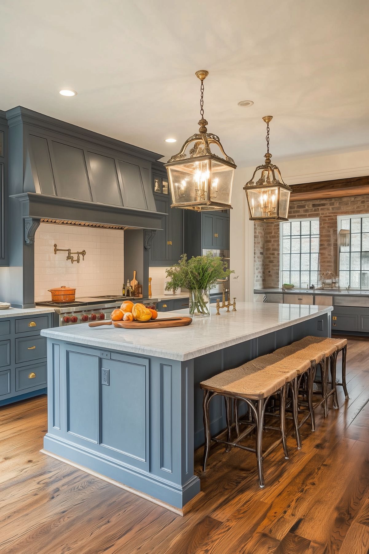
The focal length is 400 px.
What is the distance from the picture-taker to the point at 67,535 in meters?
1.99

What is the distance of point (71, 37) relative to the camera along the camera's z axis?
288 centimetres

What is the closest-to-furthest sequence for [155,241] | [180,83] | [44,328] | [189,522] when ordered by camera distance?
[189,522]
[180,83]
[44,328]
[155,241]

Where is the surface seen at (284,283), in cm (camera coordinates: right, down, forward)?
(229, 15, 922)

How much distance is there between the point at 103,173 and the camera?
5082 mm

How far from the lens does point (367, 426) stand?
3.38 meters

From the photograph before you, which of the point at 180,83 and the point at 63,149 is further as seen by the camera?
the point at 63,149

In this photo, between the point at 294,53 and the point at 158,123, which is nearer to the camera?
the point at 294,53

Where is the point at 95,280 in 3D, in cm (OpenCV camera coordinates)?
(-126, 5, 569)

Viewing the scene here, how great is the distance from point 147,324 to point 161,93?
2274 millimetres

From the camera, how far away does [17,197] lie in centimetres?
420

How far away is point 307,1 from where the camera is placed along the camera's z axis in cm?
251

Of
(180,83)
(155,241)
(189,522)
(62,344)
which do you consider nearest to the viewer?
(189,522)

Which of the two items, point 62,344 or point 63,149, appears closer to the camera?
point 62,344

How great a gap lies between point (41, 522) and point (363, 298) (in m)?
6.76

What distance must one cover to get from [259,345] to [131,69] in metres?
2.62

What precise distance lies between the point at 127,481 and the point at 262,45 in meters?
3.16

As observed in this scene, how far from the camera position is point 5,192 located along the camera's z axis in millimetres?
4285

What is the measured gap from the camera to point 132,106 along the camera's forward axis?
4.12 meters

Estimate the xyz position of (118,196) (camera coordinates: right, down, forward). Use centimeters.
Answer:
(-87, -106, 526)

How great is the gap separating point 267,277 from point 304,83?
6.12m

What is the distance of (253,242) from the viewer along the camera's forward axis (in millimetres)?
6953

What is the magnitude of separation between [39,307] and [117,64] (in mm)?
2558
